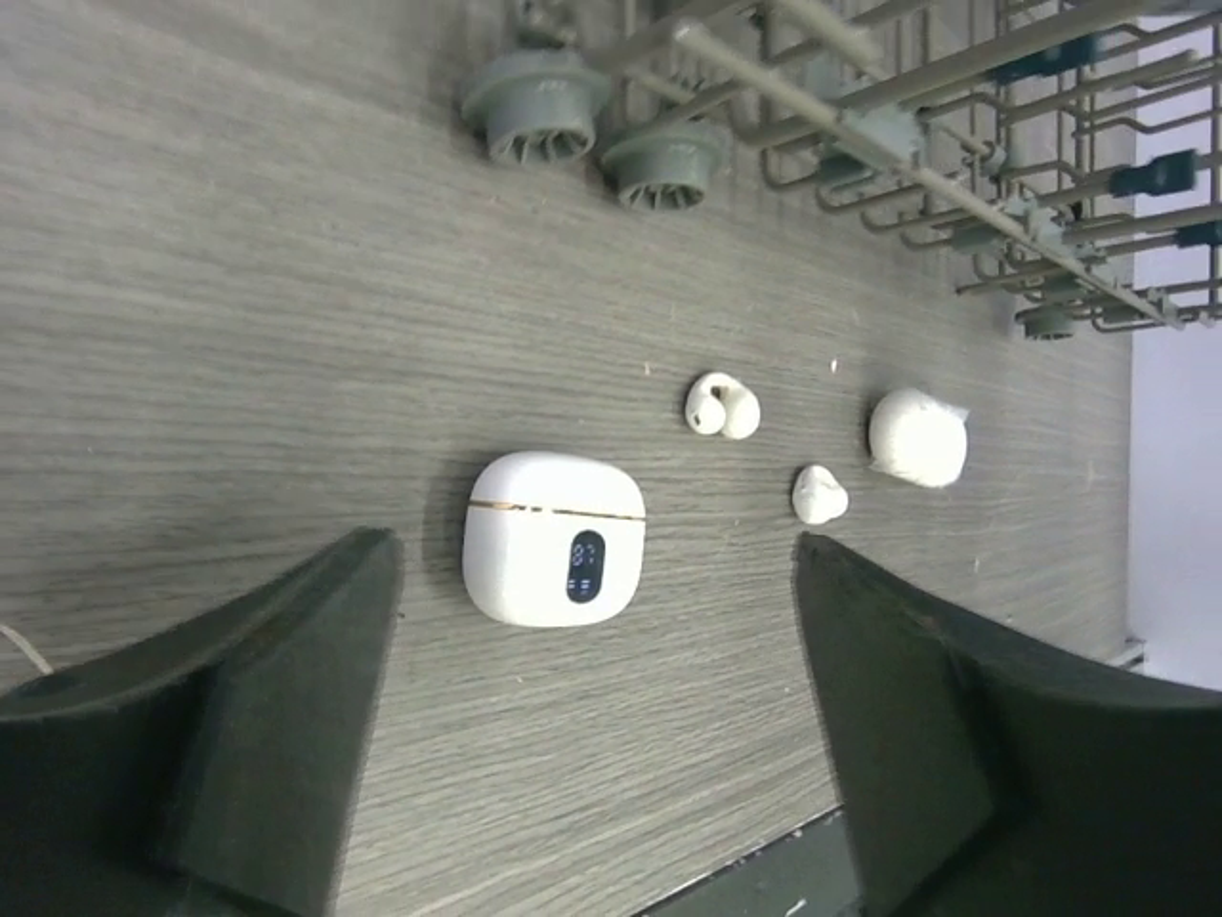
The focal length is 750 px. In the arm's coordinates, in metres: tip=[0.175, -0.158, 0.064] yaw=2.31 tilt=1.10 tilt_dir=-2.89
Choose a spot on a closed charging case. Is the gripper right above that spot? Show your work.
Closed charging case: pixel (554, 539)
Spot straight below the gripper: (484, 543)
Gap right in the picture ≈ 0.016 m
Gap up in the picture ≈ 0.001 m
Picture right, in the arm's axes = (cos(yaw), sin(yaw)) = (cos(2.31), sin(2.31)) = (-0.674, 0.739)
Picture up, in the arm's axes = (-sin(yaw), cos(yaw)) = (-0.739, -0.674)
Move = gap right * picture right + gap up * picture up = 0.016 * (-0.674, 0.739) + 0.001 * (-0.739, -0.674) = (-0.012, 0.011) m
New position = tip + move = (0.175, -0.158) + (-0.012, 0.011) = (0.163, -0.147) m
Length of the move = sqrt((-0.012)^2 + 0.011^2) = 0.016 m
Lined up (within 0.02 m)? 0.016 < 0.02, so yes
